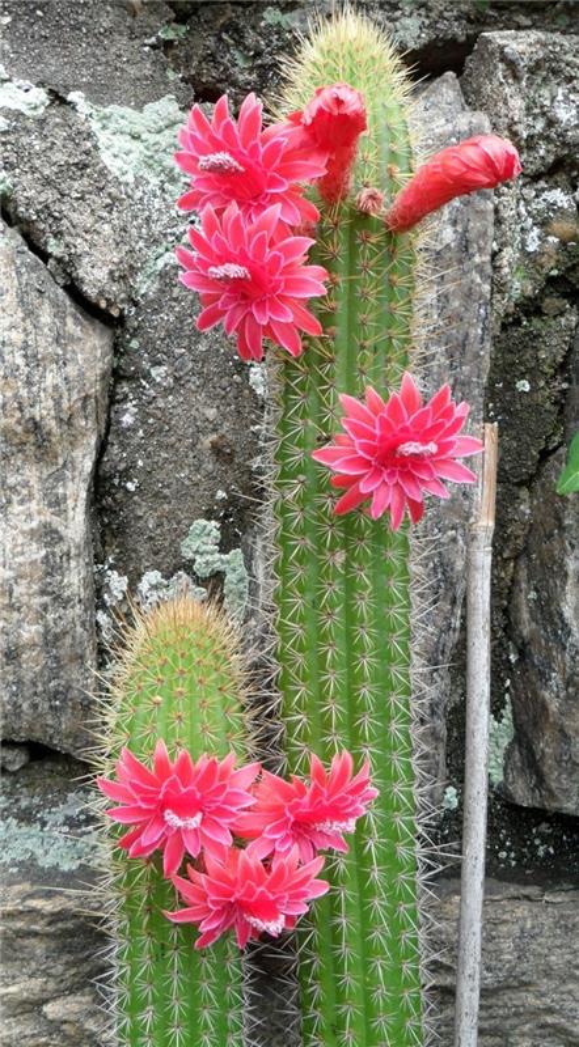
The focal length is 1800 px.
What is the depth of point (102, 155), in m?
0.894
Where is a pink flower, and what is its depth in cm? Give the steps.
Location: (398, 452)
Edge pixels: (332, 483), (466, 416)
Size in pixels = √((466 - 332)² + (483 - 416)²) = 150 px
Actual size ≈ 6.3 cm
Depth = focal length × actual size / size in pixels = 1800 × 6.3 / 150 = 75.6 cm
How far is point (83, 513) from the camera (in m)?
0.881
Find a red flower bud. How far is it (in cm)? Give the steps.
Location: (453, 178)
Edge pixels: (385, 219), (512, 145)
Size in pixels = √((512 - 385)² + (219 - 145)²) = 147 px
Actual size ≈ 6.2 cm
Depth = focal length × actual size / size in pixels = 1800 × 6.2 / 147 = 75.9 cm
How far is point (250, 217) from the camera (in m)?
0.759
